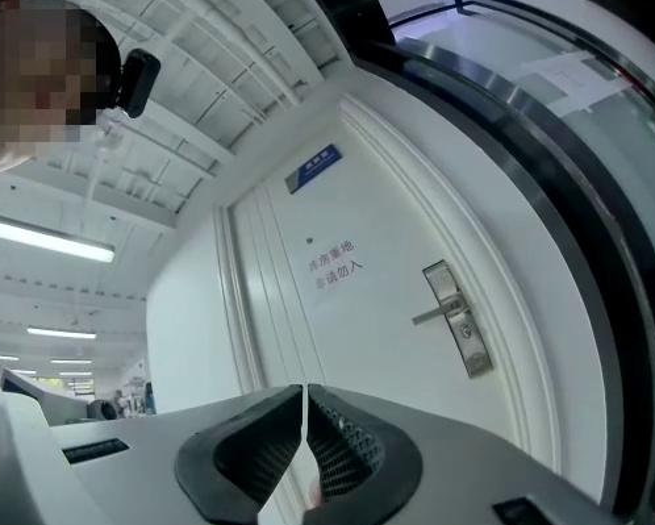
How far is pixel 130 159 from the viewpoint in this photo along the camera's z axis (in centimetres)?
98.2

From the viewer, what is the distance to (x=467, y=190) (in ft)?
1.758

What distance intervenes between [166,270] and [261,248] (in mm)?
1154

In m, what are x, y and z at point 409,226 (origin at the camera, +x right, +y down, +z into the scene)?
(0.261, -0.115, 0.626)

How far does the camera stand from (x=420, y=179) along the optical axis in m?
0.605

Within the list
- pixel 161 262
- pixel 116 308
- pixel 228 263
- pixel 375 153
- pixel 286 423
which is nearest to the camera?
pixel 286 423

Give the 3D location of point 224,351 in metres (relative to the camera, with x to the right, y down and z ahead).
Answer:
(-0.486, 0.422, 0.801)

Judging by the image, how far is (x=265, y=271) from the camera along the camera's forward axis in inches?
33.64

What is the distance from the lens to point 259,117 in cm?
122.7

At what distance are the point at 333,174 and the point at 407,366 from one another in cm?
76.4

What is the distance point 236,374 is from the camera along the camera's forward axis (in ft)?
2.288

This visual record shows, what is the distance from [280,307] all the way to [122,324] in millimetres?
3805

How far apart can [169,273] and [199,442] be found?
1795 mm

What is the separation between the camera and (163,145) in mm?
1033

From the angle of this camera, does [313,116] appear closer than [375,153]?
No

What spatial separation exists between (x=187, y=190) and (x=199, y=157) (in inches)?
13.64

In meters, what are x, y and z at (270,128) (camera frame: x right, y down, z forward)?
(-0.343, -0.887, 1.159)

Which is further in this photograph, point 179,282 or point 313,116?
point 179,282

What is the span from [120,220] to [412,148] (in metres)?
2.239

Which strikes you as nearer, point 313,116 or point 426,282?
point 426,282

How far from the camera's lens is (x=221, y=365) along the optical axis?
788 millimetres

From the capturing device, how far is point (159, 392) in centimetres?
102.5

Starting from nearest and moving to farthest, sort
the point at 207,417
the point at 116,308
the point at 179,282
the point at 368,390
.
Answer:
the point at 207,417, the point at 368,390, the point at 179,282, the point at 116,308
